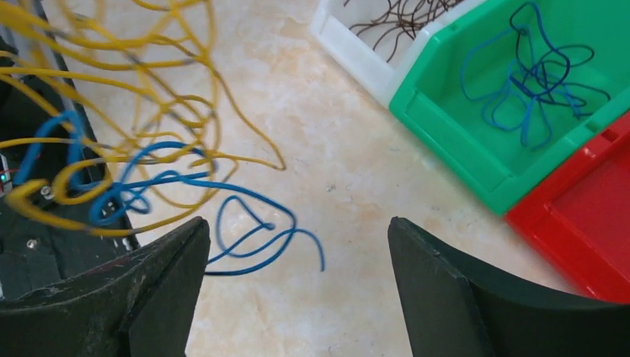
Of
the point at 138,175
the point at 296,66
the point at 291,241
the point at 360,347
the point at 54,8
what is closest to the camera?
the point at 360,347

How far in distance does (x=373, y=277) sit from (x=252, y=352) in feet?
0.34

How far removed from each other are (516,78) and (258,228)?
0.859 ft

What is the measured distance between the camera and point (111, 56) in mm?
438

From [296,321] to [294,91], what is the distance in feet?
0.70

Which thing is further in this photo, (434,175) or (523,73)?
(523,73)

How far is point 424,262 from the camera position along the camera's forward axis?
0.350 ft

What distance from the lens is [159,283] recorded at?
9.7cm

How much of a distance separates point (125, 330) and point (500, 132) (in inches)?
12.04

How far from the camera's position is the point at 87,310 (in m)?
0.07

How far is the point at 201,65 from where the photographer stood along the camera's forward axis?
403mm

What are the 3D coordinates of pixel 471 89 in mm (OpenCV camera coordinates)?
(139, -80, 324)

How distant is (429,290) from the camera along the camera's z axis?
4.05 inches

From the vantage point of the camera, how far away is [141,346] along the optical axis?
87 mm

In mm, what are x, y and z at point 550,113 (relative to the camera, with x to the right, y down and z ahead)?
(196, -54, 303)

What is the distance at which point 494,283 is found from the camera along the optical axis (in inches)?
3.20

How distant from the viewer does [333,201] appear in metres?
0.30

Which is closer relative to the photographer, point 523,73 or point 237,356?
point 237,356

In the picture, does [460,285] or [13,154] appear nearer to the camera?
[460,285]

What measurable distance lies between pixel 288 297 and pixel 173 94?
24.2 cm

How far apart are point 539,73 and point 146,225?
1.231 feet

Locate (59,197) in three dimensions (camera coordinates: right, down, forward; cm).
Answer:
(-24.6, 1.9, 34.5)

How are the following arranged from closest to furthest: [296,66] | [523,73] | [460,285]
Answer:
[460,285] → [523,73] → [296,66]
